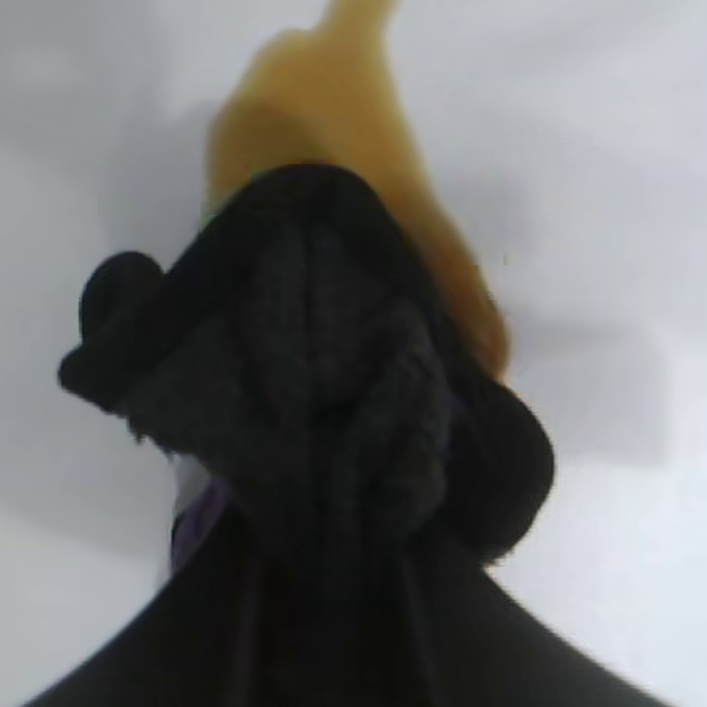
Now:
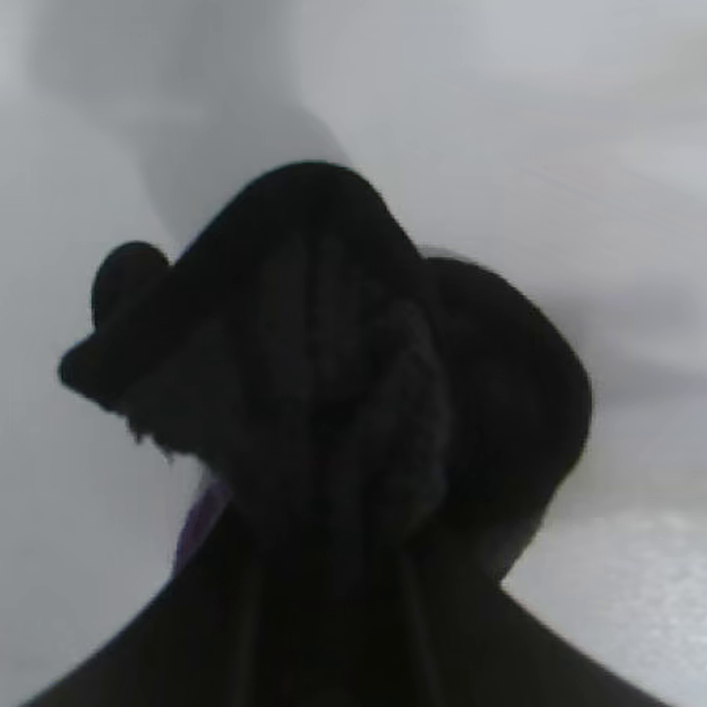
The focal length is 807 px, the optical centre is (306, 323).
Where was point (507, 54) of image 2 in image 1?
out of view
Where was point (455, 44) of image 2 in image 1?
out of view
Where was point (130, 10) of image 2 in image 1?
out of view
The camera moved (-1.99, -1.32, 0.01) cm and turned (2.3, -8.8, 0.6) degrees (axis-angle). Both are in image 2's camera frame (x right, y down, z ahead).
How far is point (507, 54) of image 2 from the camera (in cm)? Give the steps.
Match in image 1: out of view, so can't triangulate
Depth by eye: about 14.1 cm
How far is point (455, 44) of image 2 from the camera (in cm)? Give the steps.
Match in image 1: out of view, so can't triangulate
Depth by eye: about 14.3 cm
